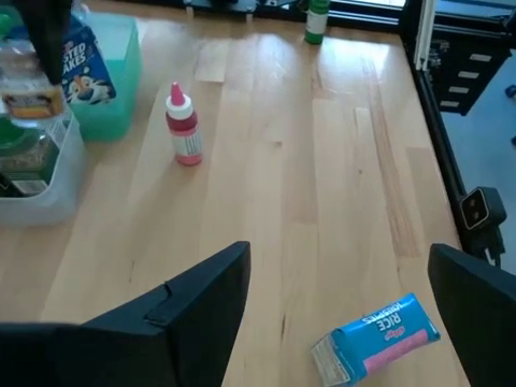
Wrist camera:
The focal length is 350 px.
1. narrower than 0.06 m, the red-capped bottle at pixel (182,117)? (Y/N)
Y
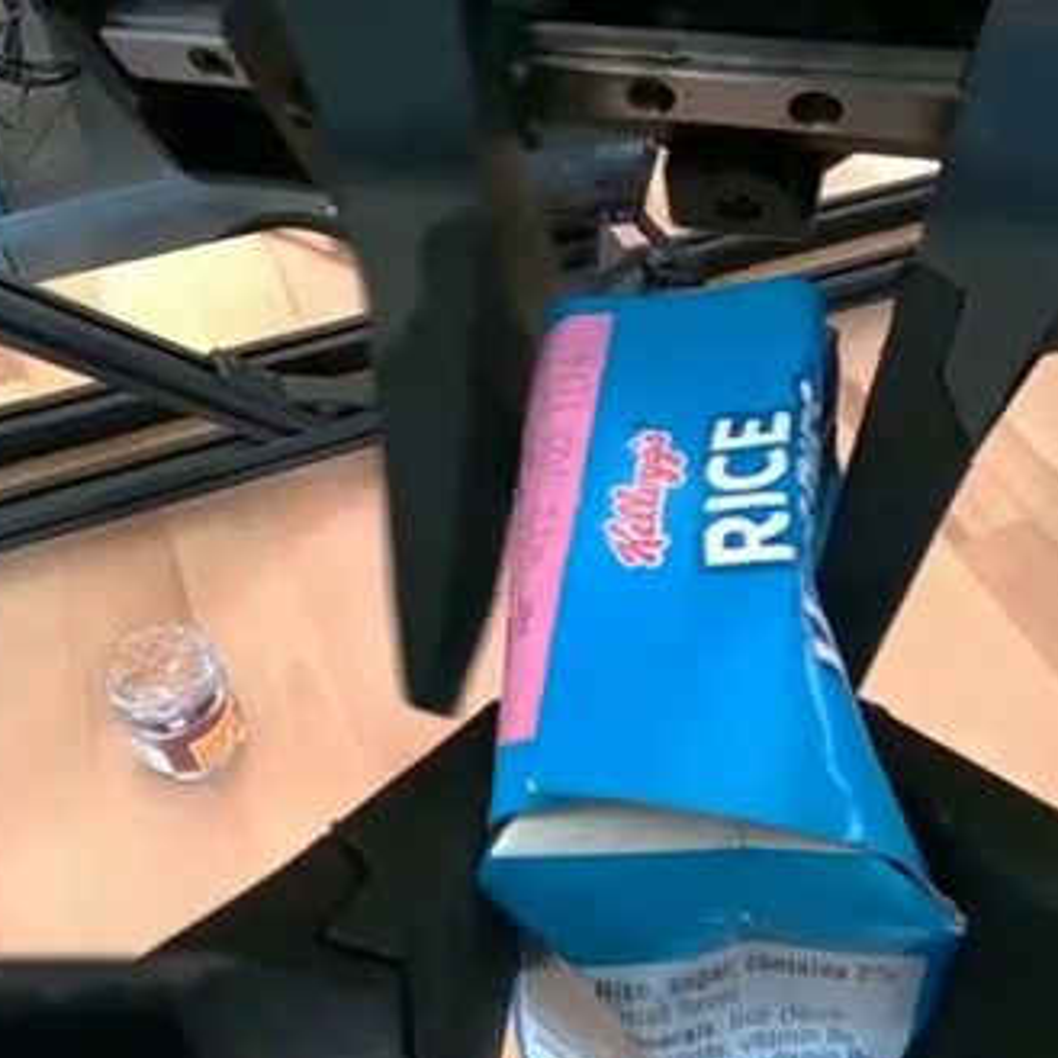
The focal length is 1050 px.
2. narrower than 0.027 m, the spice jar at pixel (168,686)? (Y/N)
N
